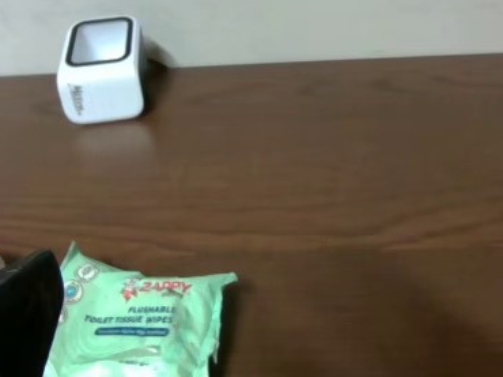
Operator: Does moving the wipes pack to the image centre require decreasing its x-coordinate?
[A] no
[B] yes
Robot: A
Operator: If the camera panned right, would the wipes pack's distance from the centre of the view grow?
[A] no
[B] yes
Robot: B
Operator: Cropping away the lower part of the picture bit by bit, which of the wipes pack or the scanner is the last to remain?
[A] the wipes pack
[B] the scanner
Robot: B
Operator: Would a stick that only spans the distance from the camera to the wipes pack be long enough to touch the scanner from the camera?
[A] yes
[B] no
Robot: B
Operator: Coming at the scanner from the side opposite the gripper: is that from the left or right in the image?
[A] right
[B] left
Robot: B
